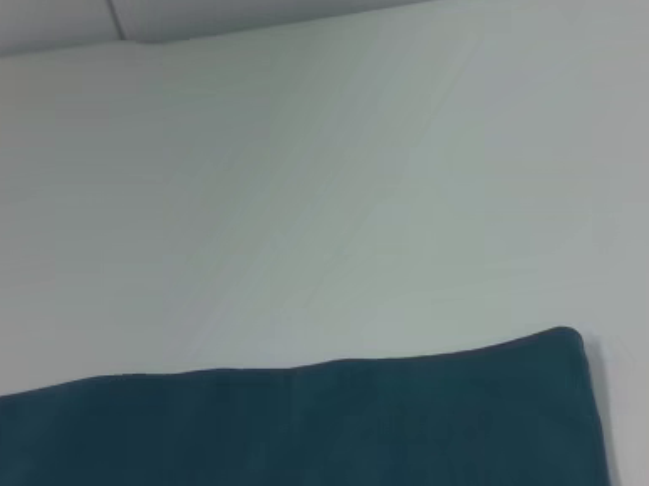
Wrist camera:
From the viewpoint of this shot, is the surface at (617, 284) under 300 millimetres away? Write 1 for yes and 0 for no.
0
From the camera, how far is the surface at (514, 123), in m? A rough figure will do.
0.61 metres.
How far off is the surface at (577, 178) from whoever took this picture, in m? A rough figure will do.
0.55 metres.
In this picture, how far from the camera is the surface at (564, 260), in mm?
495 millimetres.
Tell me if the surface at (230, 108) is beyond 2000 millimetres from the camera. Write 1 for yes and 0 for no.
0
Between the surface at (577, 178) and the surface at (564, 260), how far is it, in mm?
72 millimetres.
